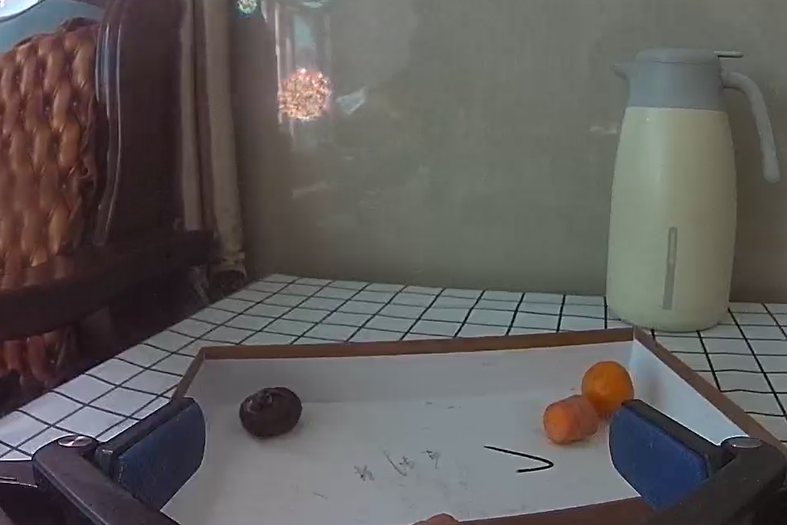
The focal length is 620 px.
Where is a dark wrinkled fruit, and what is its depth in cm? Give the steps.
Pixel: (271, 412)
Edge pixels: (241, 422), (301, 402)
Apparent span = √((301 − 241)² + (422 − 402)²) = 63 px
Real span ≈ 4.2 cm
Depth = focal length × real span / apparent span = 620 × 4.2 / 63 = 41.3 cm
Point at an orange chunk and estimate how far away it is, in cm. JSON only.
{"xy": [568, 419], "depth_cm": 37.5}
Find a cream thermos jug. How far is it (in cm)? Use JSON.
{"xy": [671, 213], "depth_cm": 54.1}
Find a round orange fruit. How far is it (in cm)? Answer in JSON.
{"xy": [607, 383], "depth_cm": 39.7}
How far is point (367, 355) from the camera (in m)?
0.439
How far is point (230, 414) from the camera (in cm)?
41.8
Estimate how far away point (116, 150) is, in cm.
67.4
